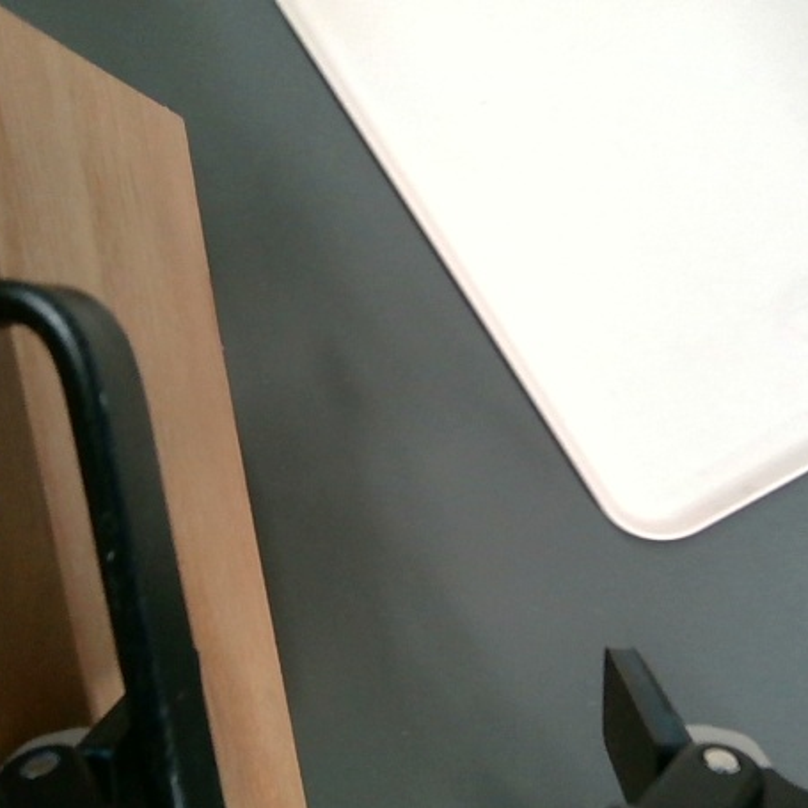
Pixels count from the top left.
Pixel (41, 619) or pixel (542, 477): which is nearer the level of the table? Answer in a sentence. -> Of pixel (41, 619) and pixel (542, 477), pixel (542, 477) is lower.
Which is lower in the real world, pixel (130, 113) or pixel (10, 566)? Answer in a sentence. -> Of pixel (130, 113) and pixel (10, 566), pixel (130, 113) is lower.
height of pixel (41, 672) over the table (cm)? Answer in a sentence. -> Pixel (41, 672) is 26.8 centimetres above the table.
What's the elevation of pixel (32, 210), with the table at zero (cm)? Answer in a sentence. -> Measured up from the table, pixel (32, 210) is at 23.8 centimetres.
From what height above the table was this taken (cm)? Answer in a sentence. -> The camera is 37.2 centimetres above the table.
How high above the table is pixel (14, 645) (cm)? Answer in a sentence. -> Pixel (14, 645) is 27.2 centimetres above the table.
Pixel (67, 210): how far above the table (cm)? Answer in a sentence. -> Pixel (67, 210) is 22.5 centimetres above the table.
